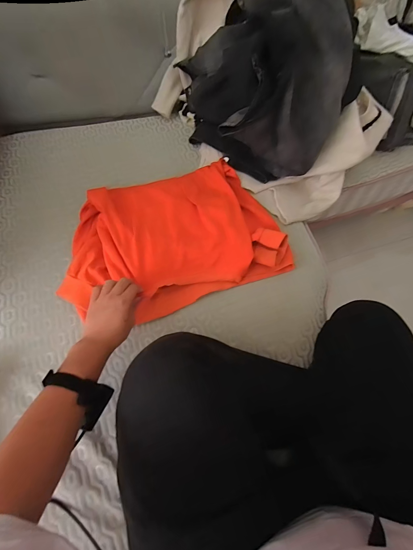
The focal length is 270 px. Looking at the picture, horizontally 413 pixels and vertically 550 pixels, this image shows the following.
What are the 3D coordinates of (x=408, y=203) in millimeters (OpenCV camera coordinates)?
(821, -291, 1078)

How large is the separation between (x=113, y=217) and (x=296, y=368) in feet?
1.628

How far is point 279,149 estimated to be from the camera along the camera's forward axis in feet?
2.019

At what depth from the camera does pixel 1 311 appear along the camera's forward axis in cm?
55.5

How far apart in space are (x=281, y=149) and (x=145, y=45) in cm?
49.9

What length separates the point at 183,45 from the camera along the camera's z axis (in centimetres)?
71.2

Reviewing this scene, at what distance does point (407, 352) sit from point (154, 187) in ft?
2.025

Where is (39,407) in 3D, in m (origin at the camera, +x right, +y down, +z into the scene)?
(-0.211, 0.168, 0.354)

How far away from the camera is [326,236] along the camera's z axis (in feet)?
4.317

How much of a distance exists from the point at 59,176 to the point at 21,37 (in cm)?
33.9

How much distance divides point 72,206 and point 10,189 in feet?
0.535

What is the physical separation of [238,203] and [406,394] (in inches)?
19.25

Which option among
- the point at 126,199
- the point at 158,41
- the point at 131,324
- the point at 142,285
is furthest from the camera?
the point at 158,41

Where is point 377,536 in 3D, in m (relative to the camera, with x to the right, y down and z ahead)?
(0.185, 0.281, 0.289)

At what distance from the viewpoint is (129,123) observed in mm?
811

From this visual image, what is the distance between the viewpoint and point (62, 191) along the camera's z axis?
68.7cm

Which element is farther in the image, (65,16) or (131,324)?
(65,16)

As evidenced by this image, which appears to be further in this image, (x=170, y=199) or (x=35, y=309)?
(x=170, y=199)

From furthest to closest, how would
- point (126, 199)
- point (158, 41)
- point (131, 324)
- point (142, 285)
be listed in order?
point (158, 41), point (126, 199), point (142, 285), point (131, 324)

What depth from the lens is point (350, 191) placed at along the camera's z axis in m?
0.782

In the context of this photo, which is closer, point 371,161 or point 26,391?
point 26,391

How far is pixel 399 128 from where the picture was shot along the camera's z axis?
70.4cm

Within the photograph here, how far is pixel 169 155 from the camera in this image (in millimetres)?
758
